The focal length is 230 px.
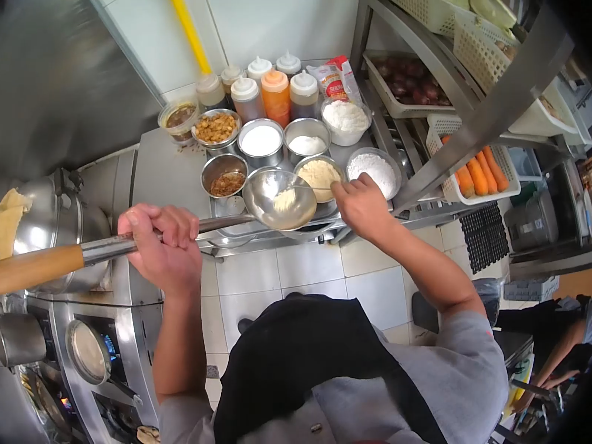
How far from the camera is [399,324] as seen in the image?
4.223 feet

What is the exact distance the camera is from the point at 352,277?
1.379 m

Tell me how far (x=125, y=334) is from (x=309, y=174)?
835 mm

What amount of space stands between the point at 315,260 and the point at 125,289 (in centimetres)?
108.4

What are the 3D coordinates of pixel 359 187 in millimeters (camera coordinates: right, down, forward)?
(115, -62, 396)

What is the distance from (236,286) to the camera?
136.6 cm

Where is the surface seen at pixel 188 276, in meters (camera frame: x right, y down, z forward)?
(-0.115, 0.060, 0.221)

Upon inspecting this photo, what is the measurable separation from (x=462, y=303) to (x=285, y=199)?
1.333 feet

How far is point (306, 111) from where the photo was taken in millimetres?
562

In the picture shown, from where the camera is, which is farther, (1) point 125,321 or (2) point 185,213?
(1) point 125,321

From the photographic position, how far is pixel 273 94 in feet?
1.691

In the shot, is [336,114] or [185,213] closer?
[185,213]

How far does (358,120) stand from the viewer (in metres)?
0.604

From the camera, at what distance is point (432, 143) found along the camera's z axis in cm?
55.0

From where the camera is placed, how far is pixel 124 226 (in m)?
0.178

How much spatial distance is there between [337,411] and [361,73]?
0.856m

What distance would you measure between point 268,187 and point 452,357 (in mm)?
419

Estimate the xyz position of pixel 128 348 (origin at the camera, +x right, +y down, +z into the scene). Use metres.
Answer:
(-0.599, 0.476, 0.572)

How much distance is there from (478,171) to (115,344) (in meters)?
1.361

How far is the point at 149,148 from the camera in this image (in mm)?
646
